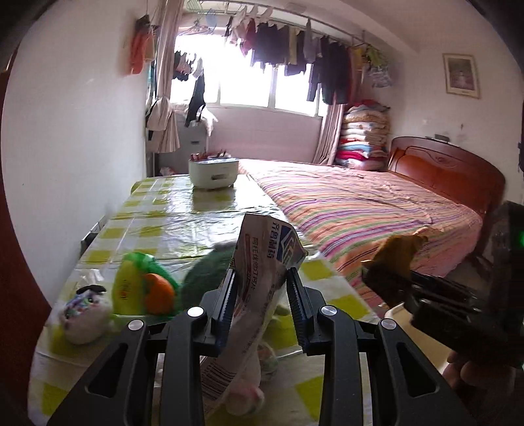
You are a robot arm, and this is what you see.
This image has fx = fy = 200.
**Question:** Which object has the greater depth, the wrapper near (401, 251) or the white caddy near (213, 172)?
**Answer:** The white caddy.

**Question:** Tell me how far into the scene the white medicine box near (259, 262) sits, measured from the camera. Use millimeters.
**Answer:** 110 mm.

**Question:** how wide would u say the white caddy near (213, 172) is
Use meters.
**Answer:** 0.116 m.

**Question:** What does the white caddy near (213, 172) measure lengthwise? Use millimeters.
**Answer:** 203 mm.

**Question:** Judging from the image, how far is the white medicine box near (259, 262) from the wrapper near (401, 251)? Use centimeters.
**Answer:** 12.3 cm.

